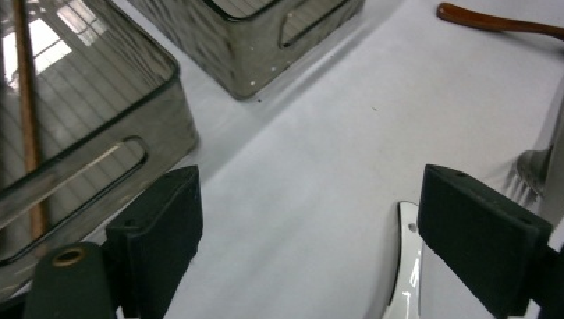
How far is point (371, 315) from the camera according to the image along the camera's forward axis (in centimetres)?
17.9

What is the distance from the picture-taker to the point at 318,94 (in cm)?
23.3

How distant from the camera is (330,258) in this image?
0.189 metres

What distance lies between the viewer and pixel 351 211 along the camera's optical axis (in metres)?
0.201

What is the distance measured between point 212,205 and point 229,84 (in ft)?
0.276

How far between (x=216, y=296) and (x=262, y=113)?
12.5 cm

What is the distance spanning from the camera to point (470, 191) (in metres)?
0.076

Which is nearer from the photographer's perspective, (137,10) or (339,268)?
(339,268)

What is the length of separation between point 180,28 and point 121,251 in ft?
0.603

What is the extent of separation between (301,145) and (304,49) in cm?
7.6

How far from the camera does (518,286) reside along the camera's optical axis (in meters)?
0.064

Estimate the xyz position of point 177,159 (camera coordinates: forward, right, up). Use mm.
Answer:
(196, -67, 0)

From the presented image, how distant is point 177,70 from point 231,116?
8.2 centimetres

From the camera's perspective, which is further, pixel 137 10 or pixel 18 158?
pixel 137 10

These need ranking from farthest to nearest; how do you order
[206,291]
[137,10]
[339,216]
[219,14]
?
[137,10]
[339,216]
[206,291]
[219,14]

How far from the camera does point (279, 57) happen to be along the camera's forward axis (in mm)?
209

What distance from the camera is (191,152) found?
0.677 ft

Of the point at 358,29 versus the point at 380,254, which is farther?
the point at 358,29

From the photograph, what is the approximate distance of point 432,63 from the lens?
0.253 metres

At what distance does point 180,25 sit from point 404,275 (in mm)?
219

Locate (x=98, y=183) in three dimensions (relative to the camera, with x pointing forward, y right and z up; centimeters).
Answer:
(19.1, -11.6, -1.5)

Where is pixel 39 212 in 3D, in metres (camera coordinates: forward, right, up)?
(0.177, -0.141, -0.031)

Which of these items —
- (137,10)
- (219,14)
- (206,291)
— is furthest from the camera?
(137,10)
